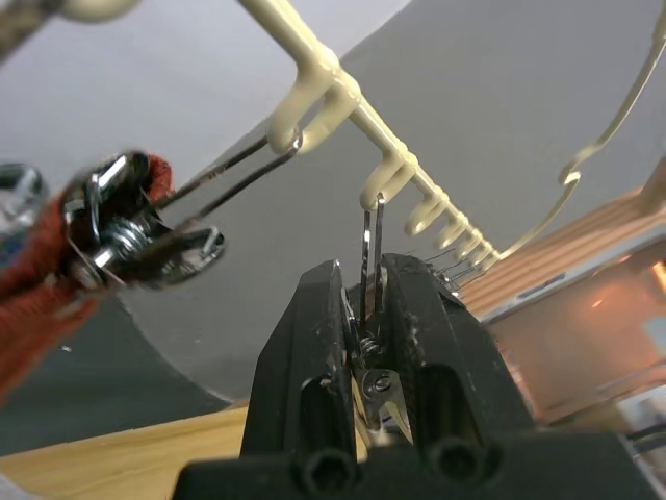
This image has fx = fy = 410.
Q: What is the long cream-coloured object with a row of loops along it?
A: It is a hanging rack or hanger with loops that hold clips.
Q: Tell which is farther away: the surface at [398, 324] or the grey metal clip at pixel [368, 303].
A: The grey metal clip at pixel [368, 303]
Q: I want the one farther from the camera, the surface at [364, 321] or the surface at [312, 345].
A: The surface at [364, 321]
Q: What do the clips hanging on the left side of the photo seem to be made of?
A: Shiny metal
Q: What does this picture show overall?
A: A black gripper reaches up to a metal clip hanging from a cream-coloured rack, with a clip near some reddish material on the left and an indoor room behind.
